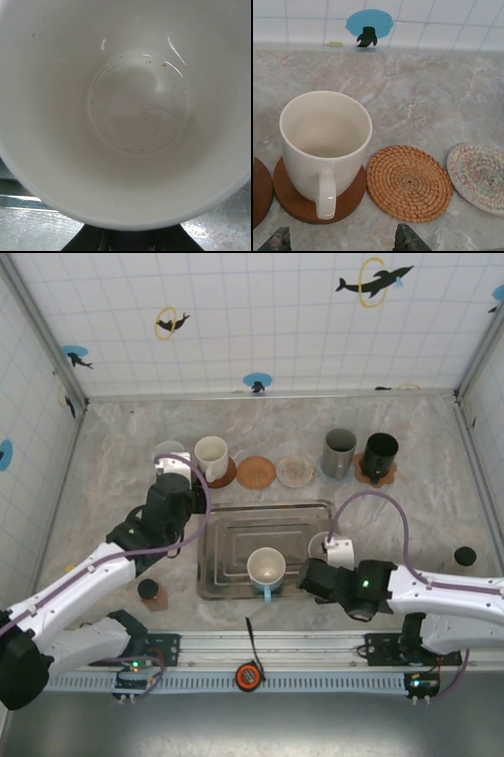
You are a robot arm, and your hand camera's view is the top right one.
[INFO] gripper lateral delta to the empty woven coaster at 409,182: 3 in to the right
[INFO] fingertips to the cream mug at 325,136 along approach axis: 8 in
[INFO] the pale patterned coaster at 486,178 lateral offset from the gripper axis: 7 in to the right
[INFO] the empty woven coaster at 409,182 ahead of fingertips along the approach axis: 9 in
